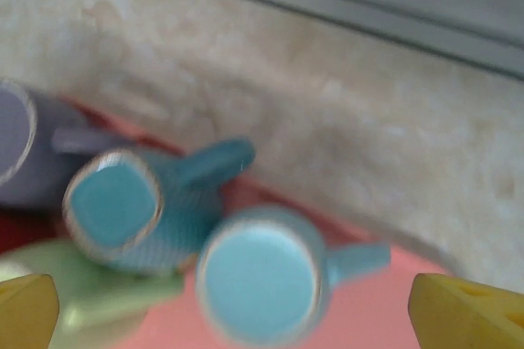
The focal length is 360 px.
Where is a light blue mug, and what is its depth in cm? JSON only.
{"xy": [143, 207], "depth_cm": 17.9}
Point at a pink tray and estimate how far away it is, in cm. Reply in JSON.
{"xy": [364, 334], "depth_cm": 24.3}
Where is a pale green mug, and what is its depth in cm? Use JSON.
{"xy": [104, 302], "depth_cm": 19.5}
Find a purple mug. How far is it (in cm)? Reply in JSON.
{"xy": [15, 143], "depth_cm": 21.9}
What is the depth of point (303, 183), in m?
0.276
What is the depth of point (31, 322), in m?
0.083
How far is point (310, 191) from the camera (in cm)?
27.3
